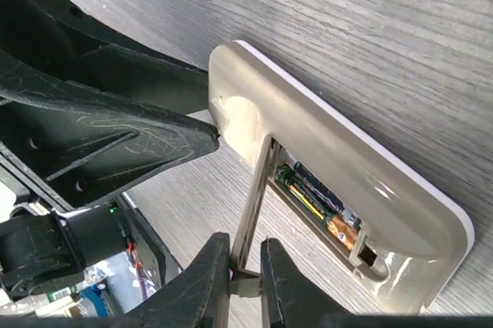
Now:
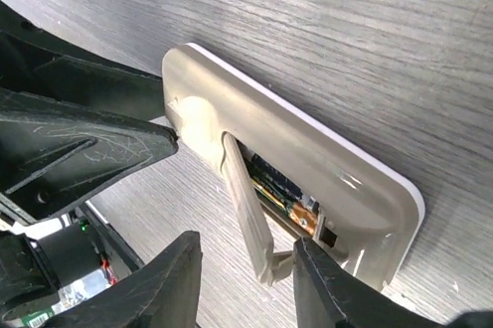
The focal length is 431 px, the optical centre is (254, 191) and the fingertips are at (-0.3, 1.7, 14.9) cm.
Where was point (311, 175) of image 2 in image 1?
[355, 190]
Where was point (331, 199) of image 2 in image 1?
[374, 217]
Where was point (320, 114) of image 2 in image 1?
[373, 128]
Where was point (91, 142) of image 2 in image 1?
[133, 135]
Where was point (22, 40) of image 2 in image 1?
[71, 26]
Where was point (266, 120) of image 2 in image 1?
[313, 128]
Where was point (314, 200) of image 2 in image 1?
[356, 216]
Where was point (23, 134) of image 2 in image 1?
[67, 123]
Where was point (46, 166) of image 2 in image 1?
[87, 155]
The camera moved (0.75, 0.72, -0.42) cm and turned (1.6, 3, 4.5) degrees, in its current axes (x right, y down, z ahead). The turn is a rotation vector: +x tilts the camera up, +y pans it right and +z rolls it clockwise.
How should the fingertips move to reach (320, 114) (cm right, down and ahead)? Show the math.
In image 1: (373, 128)
Lens distortion: small
Without the rotation = (373, 128) rotated by (-1.6, -3, -4.5) degrees = (344, 133)
Disparity in x = 344 − 320 = 24 px
Pixels from centre = 344 − 254 = 90 px
Depth = (focal length × move right − pixels from centre × move ahead) / disparity = (431 × 0.75 − 90 × (-0.42)) / 24 = (323.25 − (-37.8)) / 24 = 361.05 / 24 = 15.0 cm
Right of the camera = (x − centre x) × depth / focal length = (320 − 254) × 15.0 / 431 = 2.3 cm
Down from the camera = (y − centre y) × depth / focal length = (114 − 191) × 15.0 / 431 = -2.7 cm
From the fingertips = (right, down, depth) − fingertips = (2.3, -2.7, 15.0) − (-0.3, 1.7, 14.9) = (2.6, -4.4, 0.1) cm
Would the fingertips close on that exact spot? no
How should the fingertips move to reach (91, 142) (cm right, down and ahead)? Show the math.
In image 1: (133, 135)
Lens distortion: small
Without the rotation = (133, 135) rotated by (-1.6, -3, -4.5) degrees = (105, 157)
Disparity in y = 157 − 142 = 15 px
Pixels from centre = 157 − 191 = -34 px
Depth = (focal length × move down − pixels from centre × move ahead) / disparity = (431 × 0.72 − (-34) × (-0.42)) / 15 = (310.32 − 14.28) / 15 = 296.04 / 15 = 19.7 cm
Right of the camera = (x − centre x) × depth / focal length = (91 − 254) × 19.7 / 431 = -7.5 cm
Down from the camera = (y − centre y) × depth / focal length = (142 − 191) × 19.7 / 431 = -2.2 cm
From the fingertips = (right, down, depth) − fingertips = (-7.5, -2.2, 19.7) − (-0.3, 1.7, 14.9) = (-7.2, -3.9, 4.8) cm
Would the fingertips close on that exact spot? no
